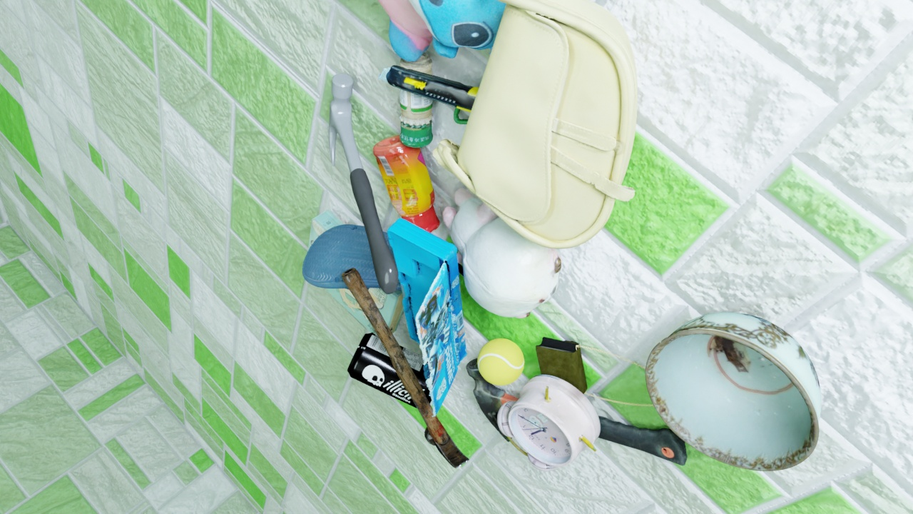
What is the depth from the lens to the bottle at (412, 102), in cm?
78.0
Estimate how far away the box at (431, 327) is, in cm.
83.8
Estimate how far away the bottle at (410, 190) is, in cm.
86.6
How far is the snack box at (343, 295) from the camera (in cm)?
107.8
